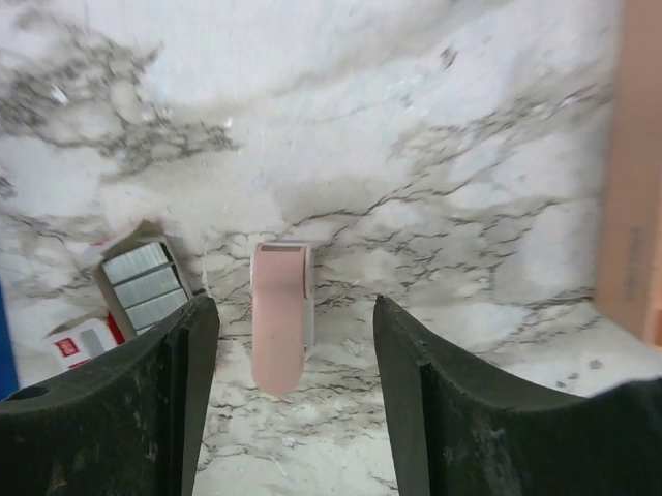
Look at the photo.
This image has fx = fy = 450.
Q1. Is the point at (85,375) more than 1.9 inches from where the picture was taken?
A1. yes

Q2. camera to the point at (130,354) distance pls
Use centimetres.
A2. 9.3

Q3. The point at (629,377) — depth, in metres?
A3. 0.230

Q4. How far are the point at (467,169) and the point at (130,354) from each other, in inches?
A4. 6.6

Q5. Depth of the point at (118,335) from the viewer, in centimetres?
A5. 22.5

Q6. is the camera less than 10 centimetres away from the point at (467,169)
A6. no

